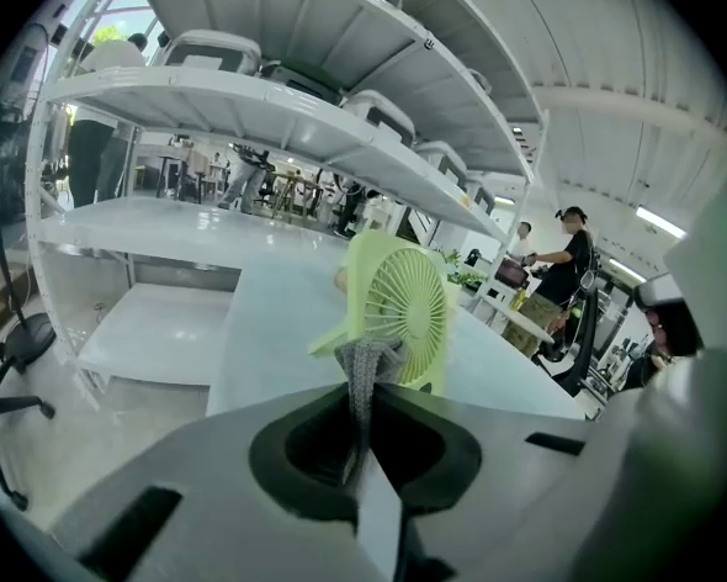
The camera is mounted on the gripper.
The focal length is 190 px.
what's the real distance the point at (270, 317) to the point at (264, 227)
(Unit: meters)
Somewhere around 0.657 m.
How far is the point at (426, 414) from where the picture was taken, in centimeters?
6.7 cm.
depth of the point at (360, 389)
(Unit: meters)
About 0.089 m from the camera.
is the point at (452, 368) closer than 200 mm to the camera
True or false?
false
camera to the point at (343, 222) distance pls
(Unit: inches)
About 159.2 in.
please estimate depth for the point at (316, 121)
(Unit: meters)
The depth is 0.323 m.
